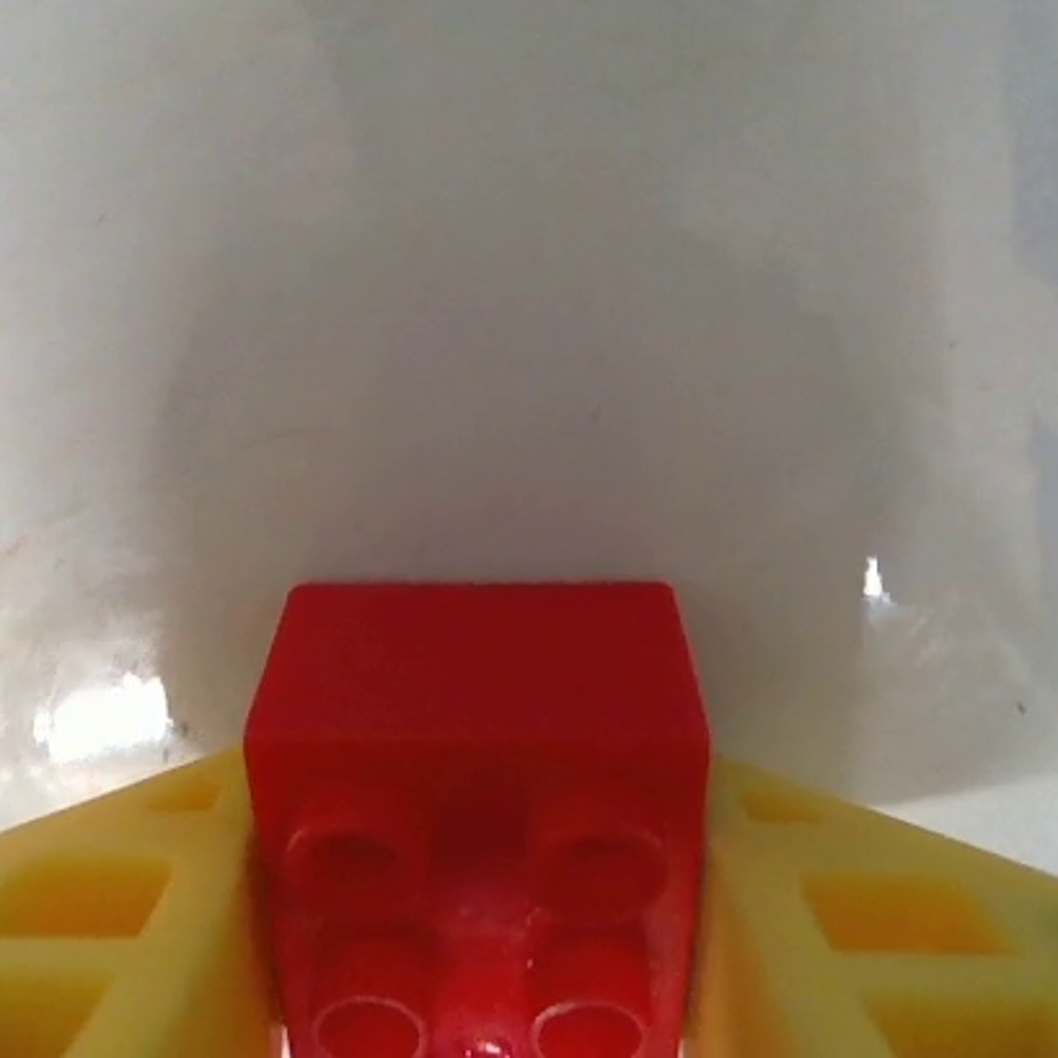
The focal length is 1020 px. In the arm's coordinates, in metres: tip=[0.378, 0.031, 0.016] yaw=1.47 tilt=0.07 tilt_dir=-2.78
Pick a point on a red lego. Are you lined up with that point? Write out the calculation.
Red lego: pixel (477, 759)
Going straight down, the gripper lands at: (482, 800)
Error right in the picture ≈ 0.000 m
Error up in the picture ≈ 0.020 m
Picture right, in the arm's axes = (cos(yaw), sin(yaw)) = (cos(1.47), sin(1.47)) = (0.101, 0.995)
Picture up, in the arm's axes = (-sin(yaw), cos(yaw)) = (-0.995, 0.101)
Move = error right · picture right + error up · picture up = 0.000 · (0.101, 0.995) + 0.020 · (-0.995, 0.101) = (-0.020, 0.002) m
Goal = tip + move = (0.378, 0.031) + (-0.020, 0.002) = (0.358, 0.033) m
Length of the move = √((-0.020)² + 0.002²) = 0.02010 m
Lined up (within 0.02 m)? 0.02010 ≥ 0.02, so no
